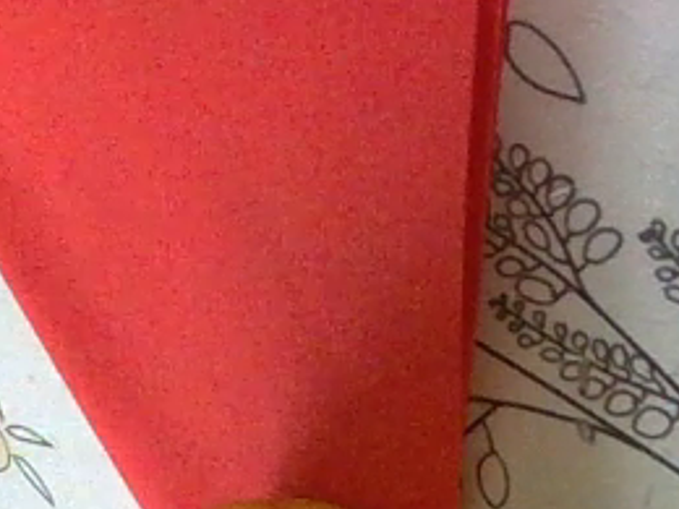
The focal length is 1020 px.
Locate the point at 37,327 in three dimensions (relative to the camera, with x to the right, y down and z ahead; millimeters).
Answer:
(-31, 7, 105)

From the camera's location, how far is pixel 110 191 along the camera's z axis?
91 millimetres

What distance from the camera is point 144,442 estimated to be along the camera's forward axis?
0.101 metres

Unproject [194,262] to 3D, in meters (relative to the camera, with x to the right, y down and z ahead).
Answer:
(-0.013, 0.001, 0.089)

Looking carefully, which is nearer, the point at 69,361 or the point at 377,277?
the point at 377,277

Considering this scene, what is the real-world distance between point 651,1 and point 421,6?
1.5cm

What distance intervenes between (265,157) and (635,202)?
0.093 feet

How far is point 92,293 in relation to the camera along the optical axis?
0.097 meters

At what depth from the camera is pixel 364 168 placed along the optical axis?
7.6 cm

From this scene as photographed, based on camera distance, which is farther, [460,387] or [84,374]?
[84,374]

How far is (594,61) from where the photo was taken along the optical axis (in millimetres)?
67

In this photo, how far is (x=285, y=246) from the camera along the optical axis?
8.2 centimetres

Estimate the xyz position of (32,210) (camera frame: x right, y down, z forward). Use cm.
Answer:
(-3.0, -0.4, 9.9)

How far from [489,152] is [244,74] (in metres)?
0.020

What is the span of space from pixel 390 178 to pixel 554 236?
0.041 ft

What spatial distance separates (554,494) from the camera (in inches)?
3.13

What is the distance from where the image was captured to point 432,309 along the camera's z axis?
0.254ft

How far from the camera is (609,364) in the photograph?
0.073 m
